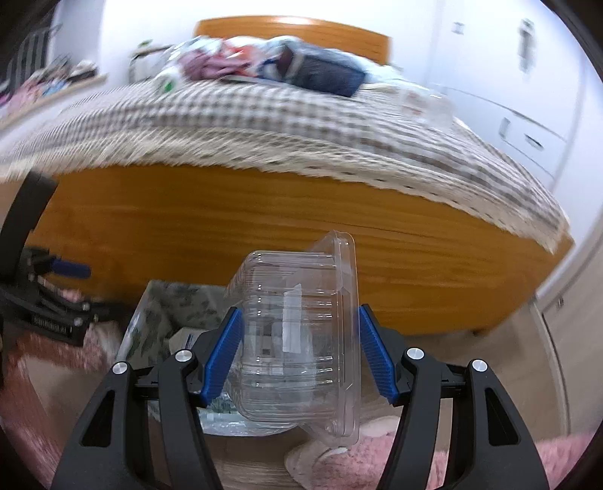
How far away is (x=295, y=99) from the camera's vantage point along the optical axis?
187mm

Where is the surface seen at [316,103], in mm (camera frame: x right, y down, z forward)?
(16, -137, 188)

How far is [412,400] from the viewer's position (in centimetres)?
5.2

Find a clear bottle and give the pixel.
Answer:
(426, 102)

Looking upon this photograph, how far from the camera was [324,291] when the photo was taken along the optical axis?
0.406ft

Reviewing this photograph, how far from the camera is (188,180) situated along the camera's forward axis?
206 millimetres

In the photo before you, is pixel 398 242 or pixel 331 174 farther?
pixel 398 242

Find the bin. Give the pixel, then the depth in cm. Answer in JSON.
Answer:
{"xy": [166, 313], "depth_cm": 35.9}

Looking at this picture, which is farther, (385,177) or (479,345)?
(479,345)

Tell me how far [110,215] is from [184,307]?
20.1 cm

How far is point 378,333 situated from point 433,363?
29 mm

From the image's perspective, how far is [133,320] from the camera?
0.884ft

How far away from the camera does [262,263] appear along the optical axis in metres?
0.128

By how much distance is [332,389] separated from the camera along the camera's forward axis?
103 millimetres

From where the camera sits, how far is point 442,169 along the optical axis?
19.3 cm

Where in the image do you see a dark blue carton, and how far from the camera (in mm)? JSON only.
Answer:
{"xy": [324, 75], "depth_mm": 267}

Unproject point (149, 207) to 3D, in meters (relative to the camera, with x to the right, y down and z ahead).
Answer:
(-0.177, -0.049, 0.229)

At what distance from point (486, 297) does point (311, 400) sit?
45.6cm

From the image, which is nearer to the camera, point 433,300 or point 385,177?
point 385,177

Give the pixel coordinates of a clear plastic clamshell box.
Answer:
[298,332]

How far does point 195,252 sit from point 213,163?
0.132m
